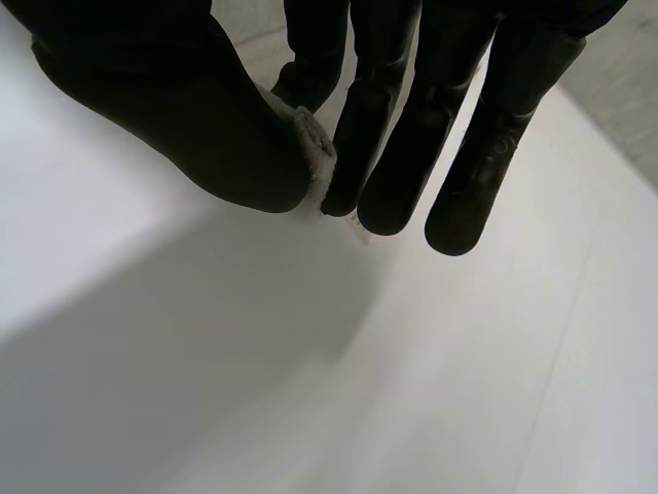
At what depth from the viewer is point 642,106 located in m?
0.517

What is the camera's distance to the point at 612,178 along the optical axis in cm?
50.2

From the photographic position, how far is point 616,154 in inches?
21.75

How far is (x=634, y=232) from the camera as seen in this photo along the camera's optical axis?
451 mm

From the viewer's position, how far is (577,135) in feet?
1.693

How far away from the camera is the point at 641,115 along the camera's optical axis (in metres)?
0.522

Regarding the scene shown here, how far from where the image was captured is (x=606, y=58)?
514mm

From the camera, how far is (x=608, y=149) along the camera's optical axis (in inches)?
21.53

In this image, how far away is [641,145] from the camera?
1.762 feet

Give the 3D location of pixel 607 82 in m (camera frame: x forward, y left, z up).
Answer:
(0.525, -0.369, 0.211)
